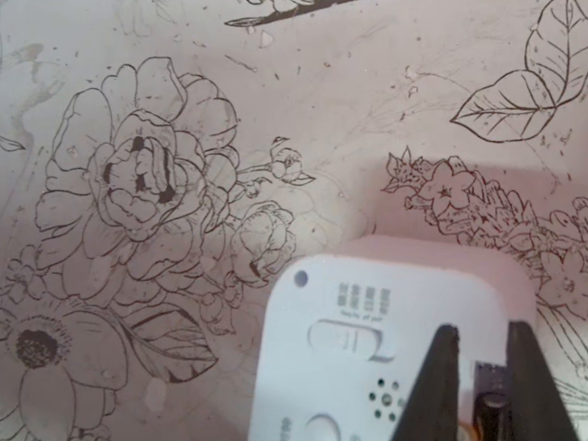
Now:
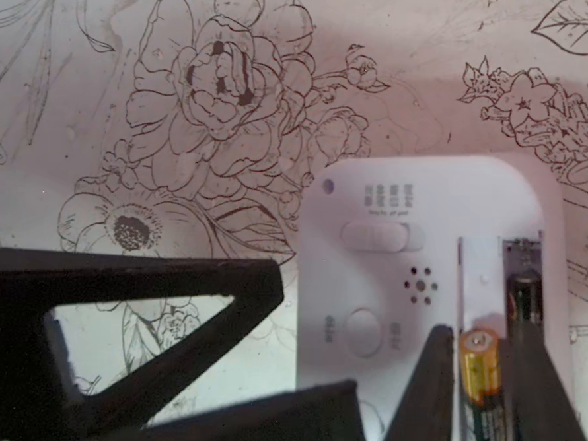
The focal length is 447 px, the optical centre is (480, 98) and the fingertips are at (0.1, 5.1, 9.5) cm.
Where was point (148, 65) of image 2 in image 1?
[61, 164]
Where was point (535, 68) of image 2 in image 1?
[455, 157]
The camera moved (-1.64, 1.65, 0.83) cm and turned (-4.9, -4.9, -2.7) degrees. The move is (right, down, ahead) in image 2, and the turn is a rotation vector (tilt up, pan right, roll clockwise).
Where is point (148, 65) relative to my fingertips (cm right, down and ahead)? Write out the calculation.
In image 1: (61, 164)
Lens distortion: small, but non-square pixels can throw off triangulation
Depth: about 22.2 cm
Right of the camera = (x - centre x) * depth / focal length = (148 - 480) * 22.2 / 447 = -16.5 cm
Down from the camera = (y - centre y) * depth / focal length = (65 - 98) * 22.2 / 447 = -1.6 cm
Offset = (right, down, depth) - fingertips = (-16.5, -1.6, 22.2) - (0.1, 5.1, 9.5) = (-16.6, -6.7, 12.7) cm
Between the fingers? no
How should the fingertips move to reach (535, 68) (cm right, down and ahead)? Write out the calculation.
In image 1: (455, 157)
Lens distortion: small, but non-square pixels can throw off triangulation
Depth: about 16.8 cm
Right of the camera = (x - centre x) * depth / focal length = (535 - 480) * 16.8 / 447 = 2.1 cm
Down from the camera = (y - centre y) * depth / focal length = (68 - 98) * 16.8 / 447 = -1.1 cm
Offset = (right, down, depth) - fingertips = (2.1, -1.1, 16.8) - (0.1, 5.1, 9.5) = (2.0, -6.2, 7.3) cm
Between the fingers? no
